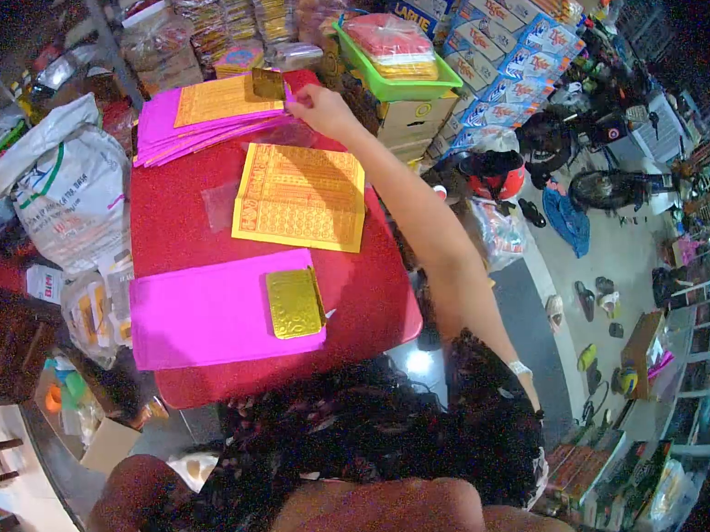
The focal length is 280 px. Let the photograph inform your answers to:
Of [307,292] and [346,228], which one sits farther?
[346,228]

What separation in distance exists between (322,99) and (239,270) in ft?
0.922

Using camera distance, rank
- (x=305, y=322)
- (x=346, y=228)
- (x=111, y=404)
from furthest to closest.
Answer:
(x=111, y=404), (x=346, y=228), (x=305, y=322)

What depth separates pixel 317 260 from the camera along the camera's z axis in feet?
1.424

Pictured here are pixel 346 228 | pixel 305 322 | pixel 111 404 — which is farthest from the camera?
pixel 111 404

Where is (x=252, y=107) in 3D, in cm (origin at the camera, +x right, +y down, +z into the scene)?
(-17.4, -28.3, 42.0)

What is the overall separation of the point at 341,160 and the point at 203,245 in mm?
270

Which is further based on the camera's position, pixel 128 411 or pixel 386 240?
pixel 128 411

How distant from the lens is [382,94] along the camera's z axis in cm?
60.5

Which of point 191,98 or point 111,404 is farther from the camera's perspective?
point 111,404

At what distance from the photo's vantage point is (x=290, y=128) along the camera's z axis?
45.5 centimetres

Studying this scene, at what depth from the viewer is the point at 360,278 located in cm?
43.4

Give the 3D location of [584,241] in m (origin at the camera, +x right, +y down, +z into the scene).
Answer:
(1.585, -0.183, 1.463)

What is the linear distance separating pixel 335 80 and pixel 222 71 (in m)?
0.410

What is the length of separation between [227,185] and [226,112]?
0.140 metres

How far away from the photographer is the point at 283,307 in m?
0.370

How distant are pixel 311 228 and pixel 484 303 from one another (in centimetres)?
27.3

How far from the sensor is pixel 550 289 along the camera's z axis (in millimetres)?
1281

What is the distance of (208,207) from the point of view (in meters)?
0.413

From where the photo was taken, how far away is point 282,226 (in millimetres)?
425

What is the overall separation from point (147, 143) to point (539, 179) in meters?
1.878

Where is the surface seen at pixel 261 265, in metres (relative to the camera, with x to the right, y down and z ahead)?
(-0.137, -0.001, 0.402)

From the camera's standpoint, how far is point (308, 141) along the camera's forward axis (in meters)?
0.468
